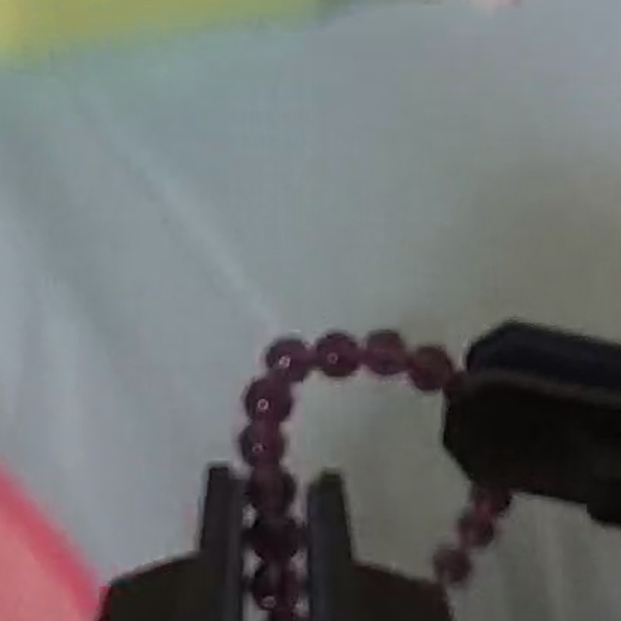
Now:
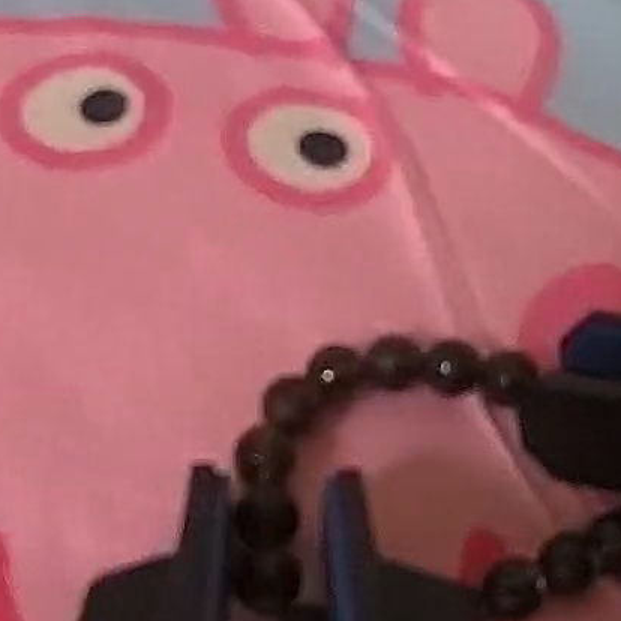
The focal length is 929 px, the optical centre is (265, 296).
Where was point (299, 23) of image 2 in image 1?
out of view
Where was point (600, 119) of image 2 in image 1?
out of view
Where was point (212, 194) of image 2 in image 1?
out of view
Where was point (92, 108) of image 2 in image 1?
out of view
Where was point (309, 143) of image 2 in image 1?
out of view
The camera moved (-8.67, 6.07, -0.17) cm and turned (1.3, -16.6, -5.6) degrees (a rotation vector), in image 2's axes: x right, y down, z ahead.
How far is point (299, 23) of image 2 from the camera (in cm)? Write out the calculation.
Match in image 1: out of view, so can't triangulate
Depth by eye ~ 20.2 cm
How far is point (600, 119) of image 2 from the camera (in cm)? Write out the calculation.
Match in image 1: out of view, so can't triangulate
Depth by eye ~ 19.4 cm
